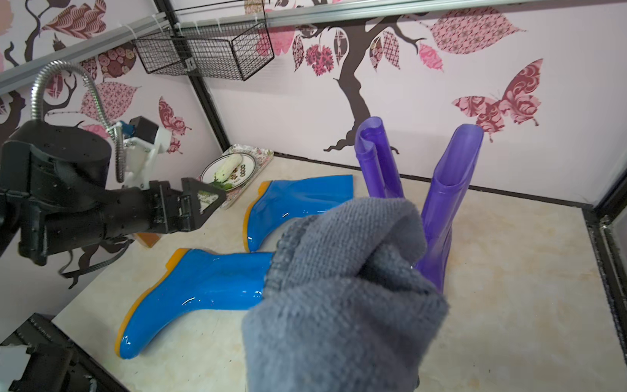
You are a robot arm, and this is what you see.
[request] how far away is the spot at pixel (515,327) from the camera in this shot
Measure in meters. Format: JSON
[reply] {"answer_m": 0.457}
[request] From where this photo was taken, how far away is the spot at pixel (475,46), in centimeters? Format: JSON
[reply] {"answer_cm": 55.2}
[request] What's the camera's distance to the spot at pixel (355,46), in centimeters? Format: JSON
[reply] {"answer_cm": 66.2}
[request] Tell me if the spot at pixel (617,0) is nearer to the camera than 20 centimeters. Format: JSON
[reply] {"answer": false}
